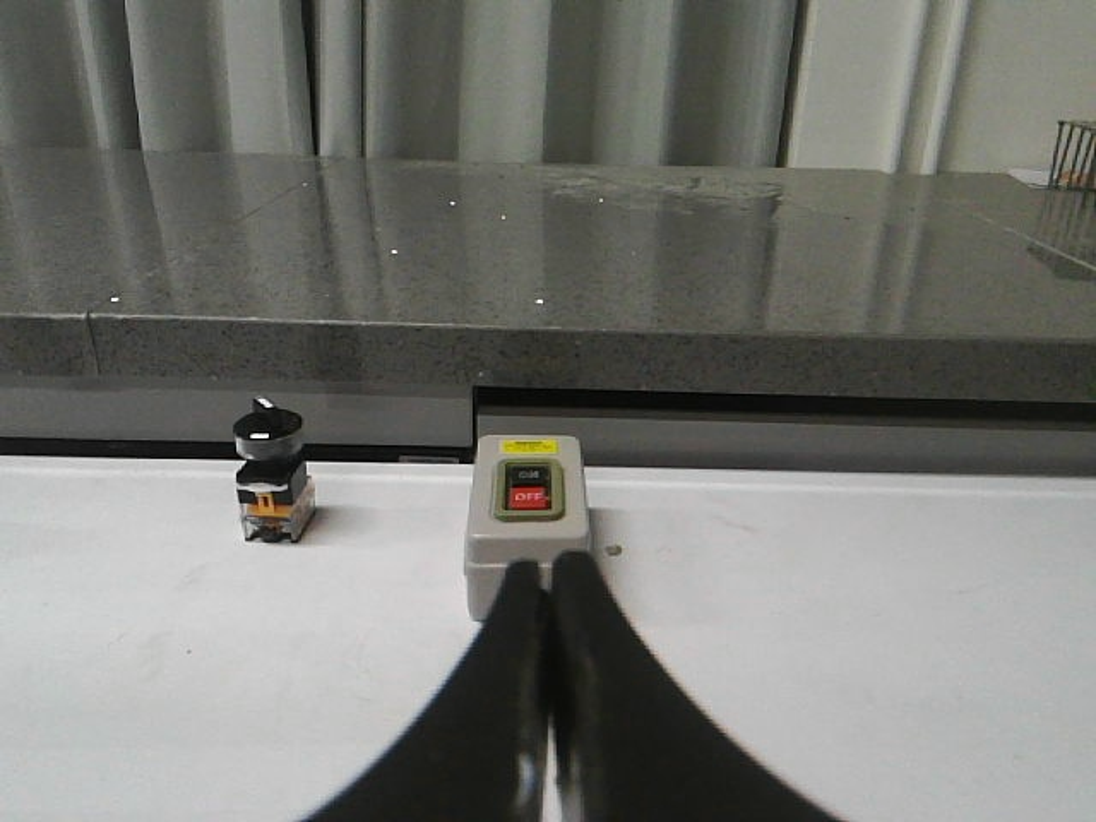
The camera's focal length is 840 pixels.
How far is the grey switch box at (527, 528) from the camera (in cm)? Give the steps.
True span ≈ 5.7 cm
Opposite edges: (466, 528), (591, 528)
Span in pixels = 591 - 466 = 125 px
Depth = focal length × true span / span in pixels = 840 × 5.7 / 125 = 38.3 cm
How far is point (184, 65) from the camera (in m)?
1.062
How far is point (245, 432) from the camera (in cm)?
43.2
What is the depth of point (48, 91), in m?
1.094
